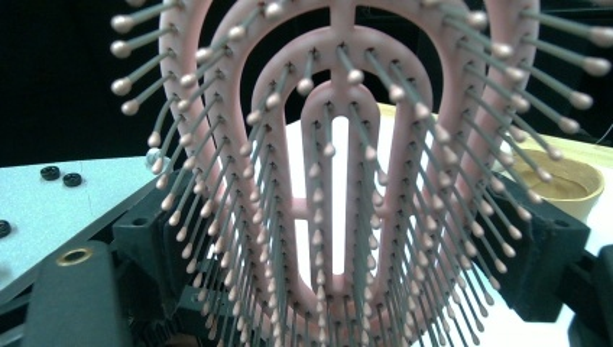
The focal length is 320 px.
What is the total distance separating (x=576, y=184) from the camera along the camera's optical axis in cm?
23.1

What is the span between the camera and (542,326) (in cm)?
20.8

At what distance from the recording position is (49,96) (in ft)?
3.108

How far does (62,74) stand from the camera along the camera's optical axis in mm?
934

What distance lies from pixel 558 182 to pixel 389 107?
1.320 ft

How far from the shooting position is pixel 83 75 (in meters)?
0.957

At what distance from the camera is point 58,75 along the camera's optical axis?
930 mm

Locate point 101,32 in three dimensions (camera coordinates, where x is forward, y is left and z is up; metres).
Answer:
(0.924, 0.605, 0.417)

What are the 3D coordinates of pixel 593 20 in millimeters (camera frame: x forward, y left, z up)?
(866, -794, 421)

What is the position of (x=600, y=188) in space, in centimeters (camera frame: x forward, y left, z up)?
(20.0, -18.9, -1.0)

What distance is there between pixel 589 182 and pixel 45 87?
1238 millimetres

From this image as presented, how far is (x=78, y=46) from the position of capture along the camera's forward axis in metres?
0.918

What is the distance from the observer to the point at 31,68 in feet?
2.939

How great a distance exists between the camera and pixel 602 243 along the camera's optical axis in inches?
10.17
